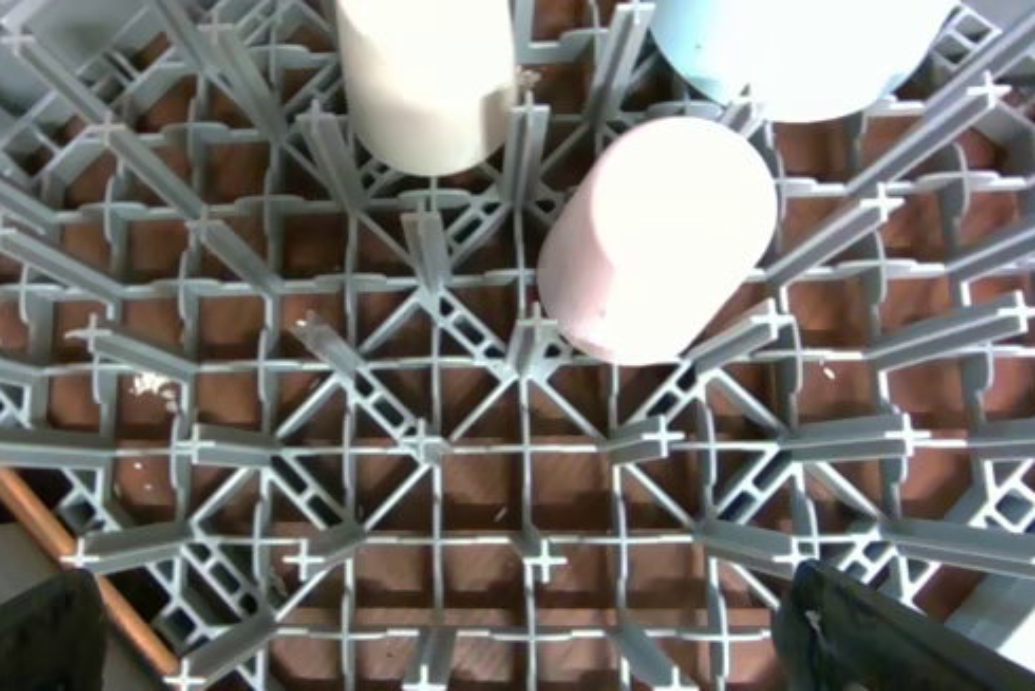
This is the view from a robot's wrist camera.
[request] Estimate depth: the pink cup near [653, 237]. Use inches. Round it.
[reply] About 8in.
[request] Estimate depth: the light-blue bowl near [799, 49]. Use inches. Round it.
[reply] About 10in.
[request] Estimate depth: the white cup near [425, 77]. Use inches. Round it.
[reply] About 9in.
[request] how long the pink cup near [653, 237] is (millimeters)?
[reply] Best guess, 92mm.
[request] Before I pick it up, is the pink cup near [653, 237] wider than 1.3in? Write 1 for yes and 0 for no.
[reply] 1
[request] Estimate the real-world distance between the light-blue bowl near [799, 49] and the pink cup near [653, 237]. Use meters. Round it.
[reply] Approximately 0.11m.
